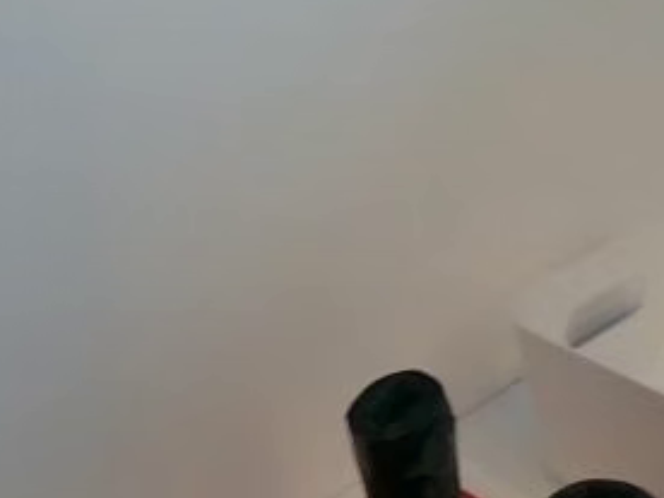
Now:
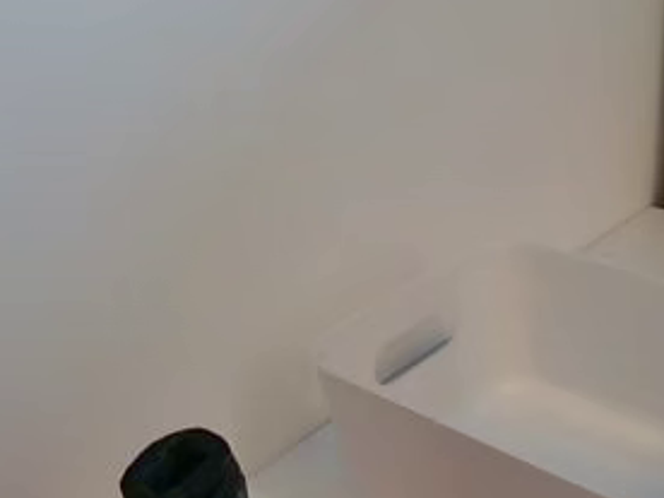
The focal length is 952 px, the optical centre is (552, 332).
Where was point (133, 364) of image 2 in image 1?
[345, 315]
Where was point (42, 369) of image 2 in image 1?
[267, 314]
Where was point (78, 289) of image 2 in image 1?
[301, 241]
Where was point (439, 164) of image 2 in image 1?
[631, 134]
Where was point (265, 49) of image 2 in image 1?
[476, 17]
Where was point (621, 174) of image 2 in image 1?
out of view
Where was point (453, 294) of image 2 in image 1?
[643, 262]
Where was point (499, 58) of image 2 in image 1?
out of view
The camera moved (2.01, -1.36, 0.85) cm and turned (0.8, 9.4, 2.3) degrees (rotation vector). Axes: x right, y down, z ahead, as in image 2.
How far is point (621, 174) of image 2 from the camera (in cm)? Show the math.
In image 1: out of view, so can't triangulate
Depth by eye ≈ 92.4 cm
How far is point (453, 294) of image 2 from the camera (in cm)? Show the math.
In image 1: (643, 262)
Lens distortion: small
With the camera's turn undone = (643, 262) rotated by (-0.8, -9.4, -2.3) degrees = (484, 275)
Parallax in x = 484 − 453 = 31 px
Pixels from centre = 484 − 552 = -68 px
Depth = (focal length × move right − pixels from centre × move ahead) ÷ parallax = (952 × 2.01 − (-68) × 0.85) ÷ 31 = (1913.52 − (-57.8)) ÷ 31 = 1971.32 ÷ 31 = 63.6 cm
